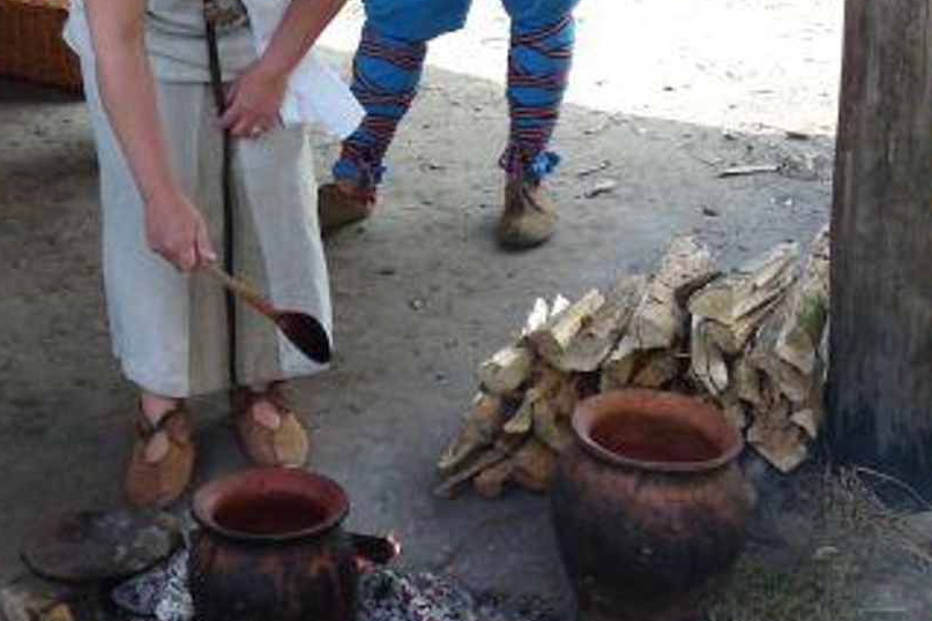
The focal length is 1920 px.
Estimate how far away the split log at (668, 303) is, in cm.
411.3
